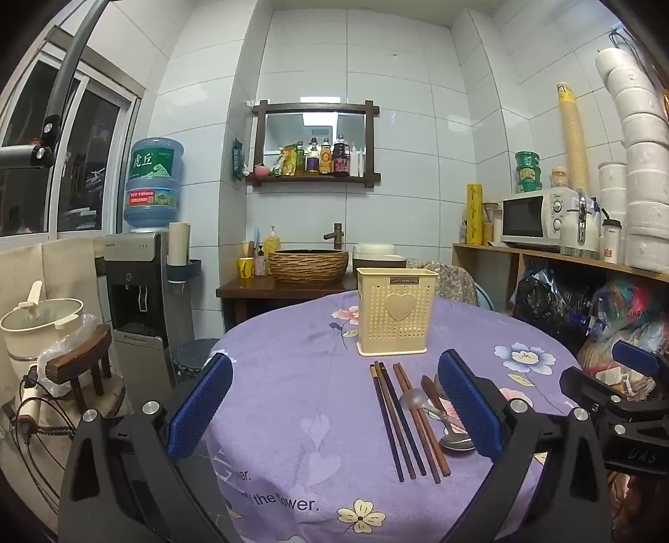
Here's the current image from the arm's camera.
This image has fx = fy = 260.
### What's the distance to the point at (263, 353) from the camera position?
0.450 meters

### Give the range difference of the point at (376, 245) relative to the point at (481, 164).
-0.349 meters

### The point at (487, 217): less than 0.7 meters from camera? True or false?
False

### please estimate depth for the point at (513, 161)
1.072 meters

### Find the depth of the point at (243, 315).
1.064 meters

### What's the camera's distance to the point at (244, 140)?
1.252 meters

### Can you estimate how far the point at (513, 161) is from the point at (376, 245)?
0.997 meters

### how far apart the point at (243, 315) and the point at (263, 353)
0.670 meters

